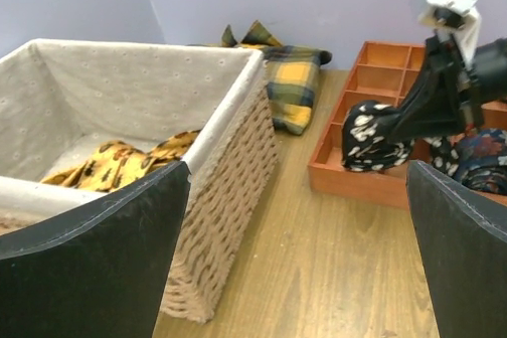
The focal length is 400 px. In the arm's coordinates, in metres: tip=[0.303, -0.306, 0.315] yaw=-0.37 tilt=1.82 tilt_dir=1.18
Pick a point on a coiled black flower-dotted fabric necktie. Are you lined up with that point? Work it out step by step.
Coiled black flower-dotted fabric necktie: at (484, 161)
Spot straight below the gripper: below the picture
Error right in the picture ≈ 0.178 m
Error up in the picture ≈ 0.220 m
Picture right, in the arm's axes = (cos(yaw), sin(yaw)) = (cos(-0.37), sin(-0.37)) = (0.932, -0.362)
Picture up, in the arm's axes = (-sin(yaw), cos(yaw)) = (0.362, 0.932)
Move = error right × picture right + error up × picture up = 0.178 × (0.932, -0.362) + 0.220 × (0.362, 0.932) = (0.246, 0.141) m
Goal = tip + move = (0.303, -0.306) + (0.246, 0.141) = (0.549, -0.165) m
Length of the move = √(0.246² + 0.141²) = 0.284 m
Lined up (within 0.02 m)? 0.284 ≥ 0.02, so no
